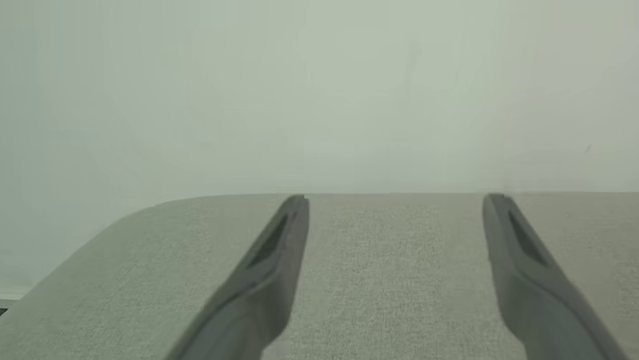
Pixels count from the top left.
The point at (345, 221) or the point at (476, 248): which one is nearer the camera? point at (476, 248)
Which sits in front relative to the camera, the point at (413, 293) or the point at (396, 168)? point at (413, 293)
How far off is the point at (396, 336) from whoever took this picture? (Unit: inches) 10.7
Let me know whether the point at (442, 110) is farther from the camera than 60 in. No
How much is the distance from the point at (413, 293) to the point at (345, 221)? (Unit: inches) 5.2
